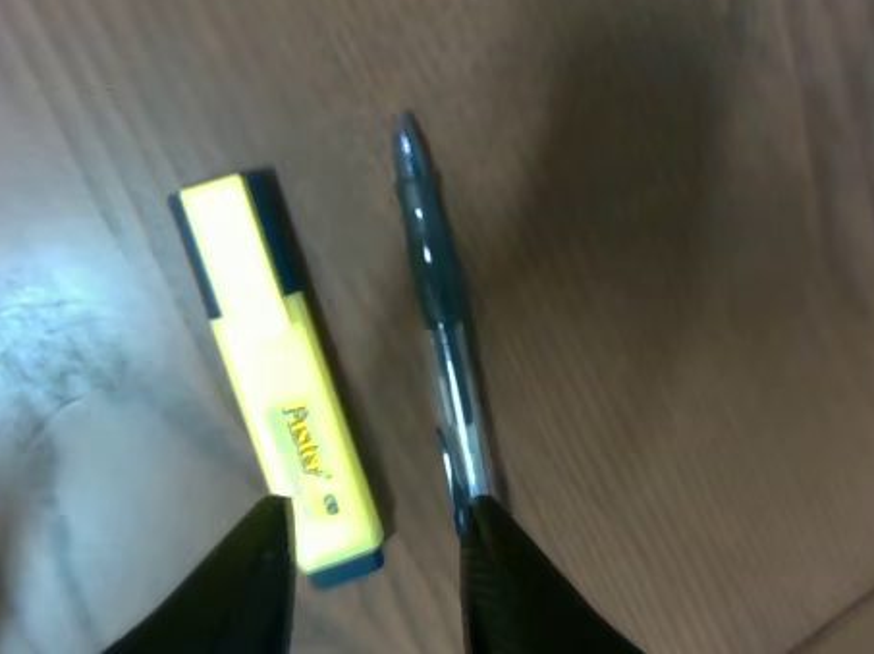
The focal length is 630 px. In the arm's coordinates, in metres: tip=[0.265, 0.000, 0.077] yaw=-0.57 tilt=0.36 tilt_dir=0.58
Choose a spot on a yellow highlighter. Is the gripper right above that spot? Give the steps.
Yellow highlighter: pixel (282, 373)
Going straight down, the gripper lands at: (327, 401)
Error right in the image ~ -0.012 m
Error up in the image ~ 0.008 m
Image right, in the arm's axes = (cos(yaw), sin(yaw)) = (cos(-0.57), sin(-0.57)) = (0.842, -0.540)
Image up, in the arm's axes = (-sin(yaw), cos(yaw)) = (0.540, 0.842)
Move = error right * image right + error up * image up = -0.012 * (0.842, -0.540) + 0.008 * (0.540, 0.842) = (-0.006, 0.013) m
Goal = tip + move = (0.265, 0.000) + (-0.006, 0.013) = (0.259, 0.013) m
Length of the move = sqrt((-0.006)**2 + 0.013**2) = 0.014 m
Lined up (within 0.02 m)? 0.014 < 0.02, so yes
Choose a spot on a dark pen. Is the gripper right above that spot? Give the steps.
Dark pen: pixel (444, 348)
Going straight down, the gripper lands at: (327, 401)
Error right in the image ~ 0.034 m
Error up in the image ~ 0.011 m
Image right, in the arm's axes = (cos(yaw), sin(yaw)) = (cos(-0.57), sin(-0.57)) = (0.842, -0.540)
Image up, in the arm's axes = (-sin(yaw), cos(yaw)) = (0.540, 0.842)
Move = error right * image right + error up * image up = 0.034 * (0.842, -0.540) + 0.011 * (0.540, 0.842) = (0.035, -0.009) m
Goal = tip + move = (0.265, 0.000) + (0.035, -0.009) = (0.300, -0.009) m
Length of the move = sqrt(0.035**2 + (-0.009)**2) = 0.036 m
Lined up (within 0.02 m)? 0.036 >= 0.02, so no
